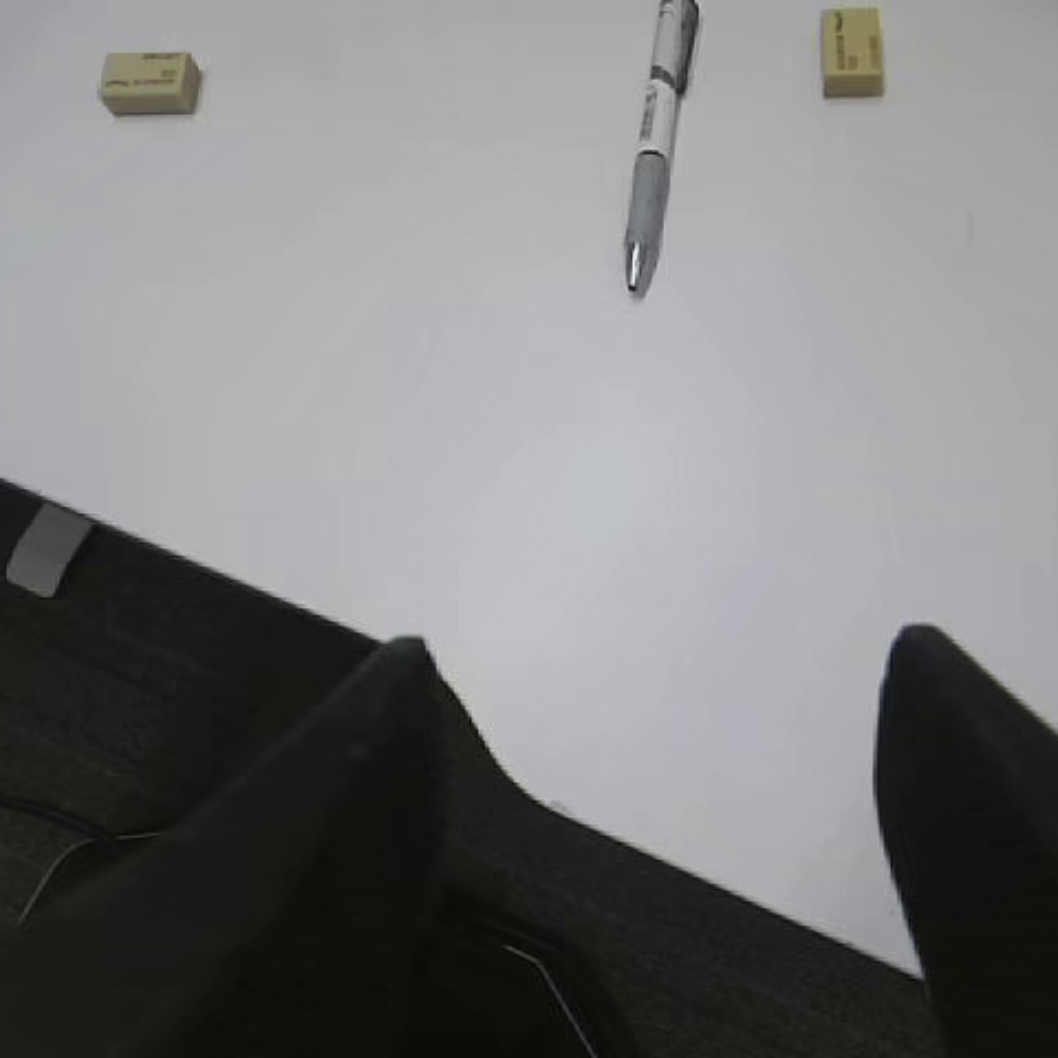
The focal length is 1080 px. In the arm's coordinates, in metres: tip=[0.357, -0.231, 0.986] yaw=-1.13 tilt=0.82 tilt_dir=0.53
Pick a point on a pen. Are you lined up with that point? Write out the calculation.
Pen: at (642, 232)
Going straight down, the gripper lands at: (715, 845)
Offset right in the image: about -0.020 m
Offset up in the image: about 0.204 m
Image right, in the arm's axes = (cos(yaw), sin(yaw)) = (cos(-1.13), sin(-1.13)) = (0.427, -0.904)
Image up, in the arm's axes = (-sin(yaw), cos(yaw)) = (0.904, 0.427)
Move = offset right * image right + offset up * image up = -0.020 * (0.427, -0.904) + 0.204 * (0.904, 0.427) = (0.176, 0.105) m
New position = tip + move = (0.357, -0.231) + (0.176, 0.105) = (0.533, -0.126) m
Distance to move = sqrt(0.176^2 + 0.105^2) = 0.205 m
Lined up (within 0.02 m)? 0.205 >= 0.02, so no
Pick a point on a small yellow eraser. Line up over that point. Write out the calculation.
Small yellow eraser: at (854, 54)
Going straight down, the gripper lands at: (715, 845)
Offset right in the image: about 0.059 m
Offset up in the image: about 0.277 m
Image right, in the arm's axes = (cos(yaw), sin(yaw)) = (cos(-1.13), sin(-1.13)) = (0.427, -0.904)
Image up, in the arm's axes = (-sin(yaw), cos(yaw)) = (0.904, 0.427)
Move = offset right * image right + offset up * image up = 0.059 * (0.427, -0.904) + 0.277 * (0.904, 0.427) = (0.276, 0.065) m
New position = tip + move = (0.357, -0.231) + (0.276, 0.065) = (0.633, -0.166) m
Distance to move = sqrt(0.276^2 + 0.065^2) = 0.284 m
Lined up before the move (within 0.02 m)? 0.284 >= 0.02, so no
